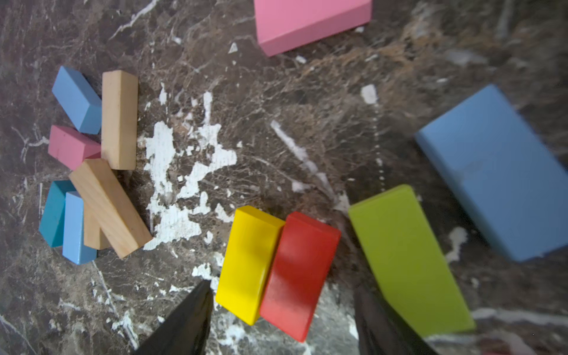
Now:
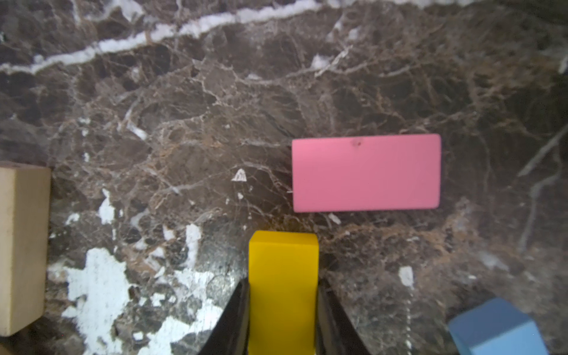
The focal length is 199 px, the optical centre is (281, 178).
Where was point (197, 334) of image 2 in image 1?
[212, 172]
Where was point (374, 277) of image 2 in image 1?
[339, 102]
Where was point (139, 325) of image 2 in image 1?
[180, 170]
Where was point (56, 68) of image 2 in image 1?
[140, 18]
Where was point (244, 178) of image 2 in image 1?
[236, 49]
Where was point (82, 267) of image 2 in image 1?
[152, 136]
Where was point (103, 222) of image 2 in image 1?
[161, 104]
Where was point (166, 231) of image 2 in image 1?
[193, 100]
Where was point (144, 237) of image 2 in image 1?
[181, 108]
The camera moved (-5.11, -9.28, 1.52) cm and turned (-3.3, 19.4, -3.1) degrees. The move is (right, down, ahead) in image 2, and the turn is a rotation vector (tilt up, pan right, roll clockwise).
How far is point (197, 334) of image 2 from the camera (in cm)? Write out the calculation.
Match in image 1: (212, 172)
Lens distortion: small, but non-square pixels can throw off triangulation
Depth by eye ≈ 10.6 cm
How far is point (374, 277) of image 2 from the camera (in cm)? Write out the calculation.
Match in image 1: (339, 102)
Lens distortion: small, but non-square pixels can throw off triangulation
Depth by eye ≈ 10.0 cm
